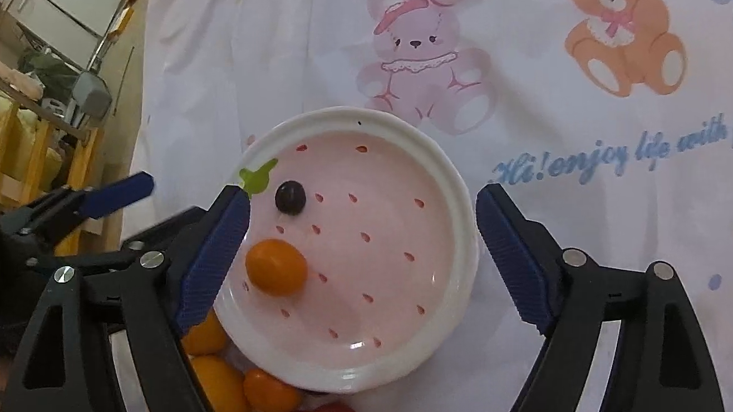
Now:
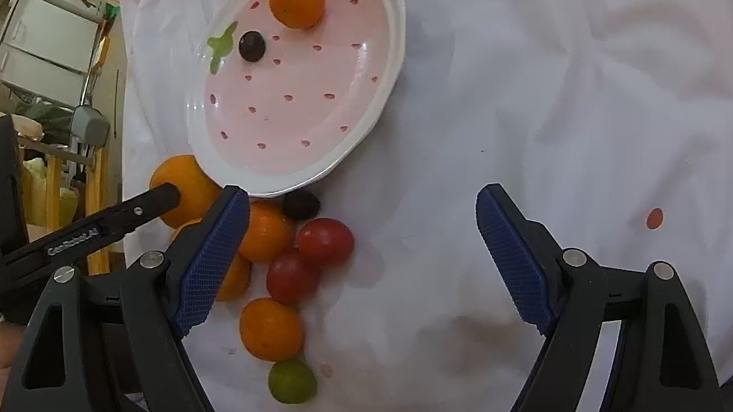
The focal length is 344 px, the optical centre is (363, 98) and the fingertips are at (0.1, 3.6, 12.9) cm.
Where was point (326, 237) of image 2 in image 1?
out of view
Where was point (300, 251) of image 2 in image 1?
out of view
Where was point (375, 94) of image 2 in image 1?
[422, 330]
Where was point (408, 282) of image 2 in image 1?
out of view
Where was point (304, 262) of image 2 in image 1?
out of view
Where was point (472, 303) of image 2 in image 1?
out of view
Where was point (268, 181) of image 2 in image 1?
[287, 362]
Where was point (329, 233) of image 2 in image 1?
out of view
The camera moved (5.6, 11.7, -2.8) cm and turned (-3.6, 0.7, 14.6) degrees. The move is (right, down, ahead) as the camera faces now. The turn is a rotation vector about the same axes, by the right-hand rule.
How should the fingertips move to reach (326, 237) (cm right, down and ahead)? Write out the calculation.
In image 1: out of view, so can't triangulate
Depth ~ 18.2 cm
Right of the camera ~ -2.0 cm
Down from the camera ~ 7.8 cm
From the fingertips = (right, down, depth) - fingertips = (-2.0, 7.8, 18.2) - (0.1, 3.6, 12.9) = (-2.1, 4.2, 5.3) cm
Would the fingertips close on that exact spot? no
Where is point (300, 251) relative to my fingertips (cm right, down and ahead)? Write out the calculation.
In image 1: out of view, so can't triangulate
Depth ~ 18.7 cm
Right of the camera ~ -3.7 cm
Down from the camera ~ 9.0 cm
From the fingertips = (right, down, depth) - fingertips = (-3.7, 9.0, 18.7) - (0.1, 3.6, 12.9) = (-3.8, 5.4, 5.8) cm
Would the fingertips close on that exact spot? no
